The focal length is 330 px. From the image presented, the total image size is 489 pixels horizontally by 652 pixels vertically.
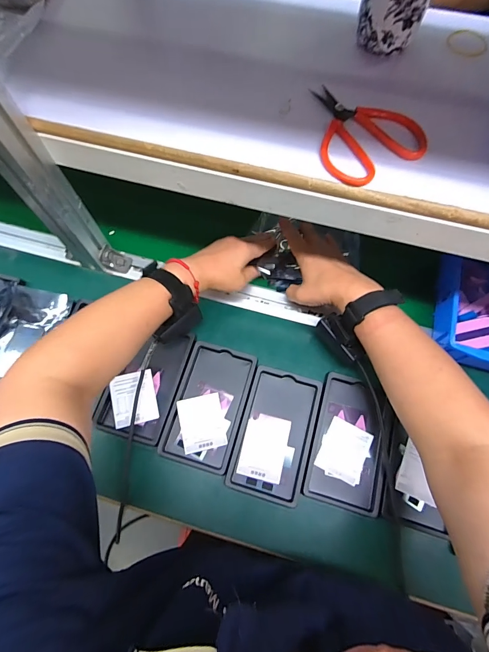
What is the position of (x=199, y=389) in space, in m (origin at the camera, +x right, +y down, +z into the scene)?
(-0.062, 0.088, 0.461)

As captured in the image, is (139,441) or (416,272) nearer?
(139,441)

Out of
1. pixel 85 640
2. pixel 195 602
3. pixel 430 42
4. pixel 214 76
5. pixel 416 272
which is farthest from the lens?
pixel 416 272

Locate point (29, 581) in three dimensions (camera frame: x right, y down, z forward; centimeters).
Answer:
(-11.5, 13.7, 17.8)

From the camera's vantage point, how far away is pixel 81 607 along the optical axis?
18.7cm

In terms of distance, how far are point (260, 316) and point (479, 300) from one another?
1.063ft

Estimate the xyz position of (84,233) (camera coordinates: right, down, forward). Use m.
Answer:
(-0.221, -0.127, 0.457)

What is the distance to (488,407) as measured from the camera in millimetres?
321

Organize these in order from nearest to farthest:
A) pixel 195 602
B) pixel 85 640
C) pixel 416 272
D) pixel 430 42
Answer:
1. pixel 85 640
2. pixel 195 602
3. pixel 430 42
4. pixel 416 272

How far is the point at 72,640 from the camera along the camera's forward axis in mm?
167

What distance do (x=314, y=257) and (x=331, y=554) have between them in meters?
0.368

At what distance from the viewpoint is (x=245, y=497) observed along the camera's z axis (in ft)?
1.377

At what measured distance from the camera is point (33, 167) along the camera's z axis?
1.148ft

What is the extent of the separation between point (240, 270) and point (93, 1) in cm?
38.7

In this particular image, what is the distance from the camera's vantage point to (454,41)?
1.233 ft

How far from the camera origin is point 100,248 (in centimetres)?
50.1

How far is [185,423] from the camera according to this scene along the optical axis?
44.1 cm

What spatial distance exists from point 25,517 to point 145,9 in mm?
596

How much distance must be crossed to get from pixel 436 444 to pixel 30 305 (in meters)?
0.550

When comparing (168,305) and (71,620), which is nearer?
(71,620)

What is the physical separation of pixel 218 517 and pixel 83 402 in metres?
0.224

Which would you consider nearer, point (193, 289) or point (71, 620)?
point (71, 620)

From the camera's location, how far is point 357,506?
0.404m
